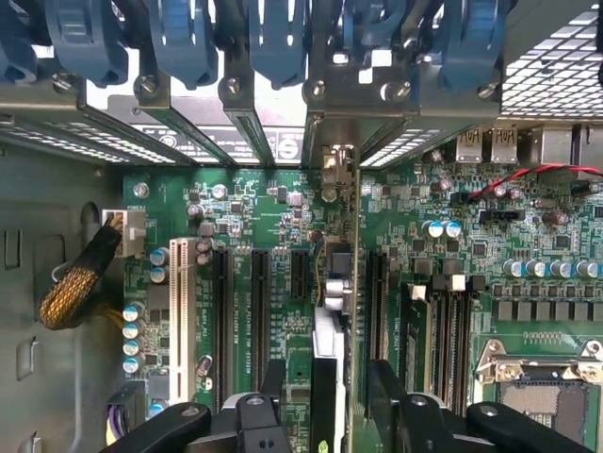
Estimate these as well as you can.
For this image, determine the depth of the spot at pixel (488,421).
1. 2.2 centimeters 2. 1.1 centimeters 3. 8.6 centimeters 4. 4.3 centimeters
3. 8.6 centimeters
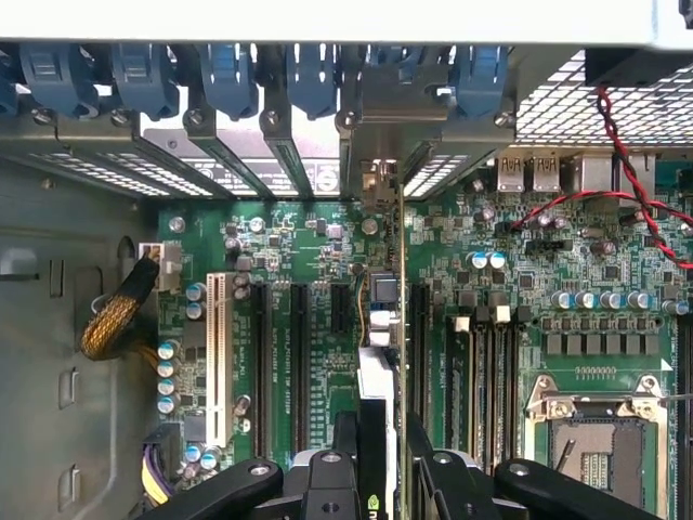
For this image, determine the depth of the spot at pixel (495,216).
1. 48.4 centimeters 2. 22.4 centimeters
2. 22.4 centimeters
